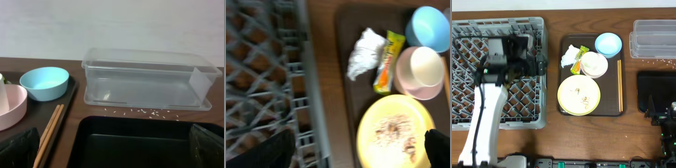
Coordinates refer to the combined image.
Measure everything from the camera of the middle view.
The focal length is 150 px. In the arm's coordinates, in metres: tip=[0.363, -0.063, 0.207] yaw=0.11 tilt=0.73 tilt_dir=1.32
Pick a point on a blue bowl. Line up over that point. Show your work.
Blue bowl: at (429, 28)
Where the gripper would land: (324, 124)
Offset right in the image ≈ 0.260 m
Offset up in the image ≈ 0.249 m
Image right, in the arm's axes = (cos(yaw), sin(yaw)) = (cos(0.11), sin(0.11)) = (0.994, 0.110)
Image up, in the arm's axes = (-sin(yaw), cos(yaw)) = (-0.110, 0.994)
Move = offset right * image right + offset up * image up = 0.260 * (0.994, 0.110) + 0.249 * (-0.110, 0.994) = (0.231, 0.276) m
New position = tip + move = (0.363, -0.063) + (0.231, 0.276) = (0.594, 0.213) m
Length of the move = sqrt(0.231^2 + 0.276^2) = 0.360 m
Lined up before moving (within 0.02 m)? 0.360 >= 0.02, so no
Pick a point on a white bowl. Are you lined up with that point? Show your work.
White bowl: at (427, 67)
Where the gripper would land: (324, 124)
Offset right in the image ≈ 0.188 m
Offset up in the image ≈ 0.111 m
Image right, in the arm's axes = (cos(yaw), sin(yaw)) = (cos(0.11), sin(0.11)) = (0.994, 0.110)
Image up, in the arm's axes = (-sin(yaw), cos(yaw)) = (-0.110, 0.994)
Move = offset right * image right + offset up * image up = 0.188 * (0.994, 0.110) + 0.111 * (-0.110, 0.994) = (0.175, 0.131) m
New position = tip + move = (0.363, -0.063) + (0.175, 0.131) = (0.538, 0.068) m
Length of the move = sqrt(0.175^2 + 0.131^2) = 0.219 m
Lined up (within 0.02 m)? 0.219 >= 0.02, so no
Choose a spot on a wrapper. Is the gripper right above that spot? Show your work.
Wrapper: at (387, 60)
Where the gripper would land: (324, 124)
Offset right in the image ≈ 0.125 m
Offset up in the image ≈ 0.134 m
Image right, in the arm's axes = (cos(yaw), sin(yaw)) = (cos(0.11), sin(0.11)) = (0.994, 0.110)
Image up, in the arm's axes = (-sin(yaw), cos(yaw)) = (-0.110, 0.994)
Move = offset right * image right + offset up * image up = 0.125 * (0.994, 0.110) + 0.134 * (-0.110, 0.994) = (0.110, 0.147) m
New position = tip + move = (0.363, -0.063) + (0.110, 0.147) = (0.473, 0.084) m
Length of the move = sqrt(0.110^2 + 0.147^2) = 0.184 m
Lined up (within 0.02 m)? 0.184 >= 0.02, so no
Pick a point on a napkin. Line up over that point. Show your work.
Napkin: at (364, 53)
Where the gripper would land: (324, 124)
Offset right in the image ≈ 0.075 m
Offset up in the image ≈ 0.147 m
Image right, in the arm's axes = (cos(yaw), sin(yaw)) = (cos(0.11), sin(0.11)) = (0.994, 0.110)
Image up, in the arm's axes = (-sin(yaw), cos(yaw)) = (-0.110, 0.994)
Move = offset right * image right + offset up * image up = 0.075 * (0.994, 0.110) + 0.147 * (-0.110, 0.994) = (0.058, 0.154) m
New position = tip + move = (0.363, -0.063) + (0.058, 0.154) = (0.421, 0.091) m
Length of the move = sqrt(0.058^2 + 0.154^2) = 0.165 m
Lined up before moving (within 0.02 m)? 0.165 >= 0.02, so no
